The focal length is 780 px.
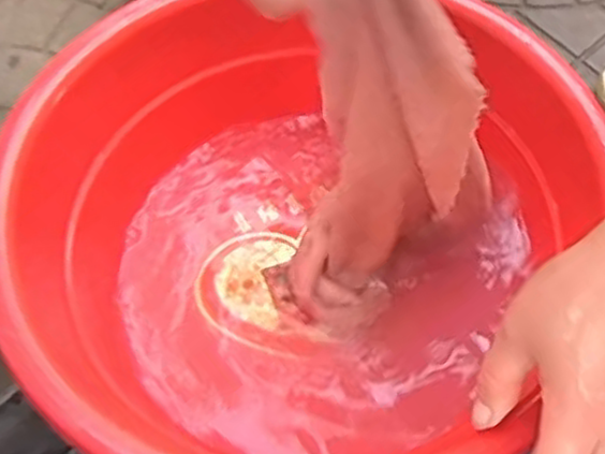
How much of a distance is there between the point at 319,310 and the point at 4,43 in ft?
1.802

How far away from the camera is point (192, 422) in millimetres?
479

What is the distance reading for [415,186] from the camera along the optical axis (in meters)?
0.419

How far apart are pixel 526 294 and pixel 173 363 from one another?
0.813ft

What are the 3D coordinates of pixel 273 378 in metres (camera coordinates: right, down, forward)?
(-0.017, 0.093, 0.485)

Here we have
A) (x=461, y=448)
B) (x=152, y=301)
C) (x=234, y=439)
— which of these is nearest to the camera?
(x=461, y=448)

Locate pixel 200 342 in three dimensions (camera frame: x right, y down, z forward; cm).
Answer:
(-6.3, 7.3, 50.5)

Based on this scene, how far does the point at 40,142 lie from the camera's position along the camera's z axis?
462 millimetres

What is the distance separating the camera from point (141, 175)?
0.541m

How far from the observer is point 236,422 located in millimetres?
472

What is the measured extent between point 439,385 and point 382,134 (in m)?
0.162

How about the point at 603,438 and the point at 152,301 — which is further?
the point at 152,301

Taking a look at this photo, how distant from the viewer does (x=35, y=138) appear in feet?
1.505

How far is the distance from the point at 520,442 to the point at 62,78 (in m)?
0.326

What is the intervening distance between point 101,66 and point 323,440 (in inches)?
10.15

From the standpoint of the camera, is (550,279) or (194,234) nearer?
(550,279)

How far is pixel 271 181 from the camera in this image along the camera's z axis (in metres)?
0.568

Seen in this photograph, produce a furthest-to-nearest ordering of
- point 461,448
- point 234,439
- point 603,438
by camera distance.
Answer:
1. point 234,439
2. point 461,448
3. point 603,438

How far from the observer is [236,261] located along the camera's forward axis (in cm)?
54.0

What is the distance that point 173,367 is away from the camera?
495 millimetres

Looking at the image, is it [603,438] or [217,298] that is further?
[217,298]

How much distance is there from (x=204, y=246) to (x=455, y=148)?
0.222m

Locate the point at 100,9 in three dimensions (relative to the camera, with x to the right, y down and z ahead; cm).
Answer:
(-21.7, -23.7, 89.0)
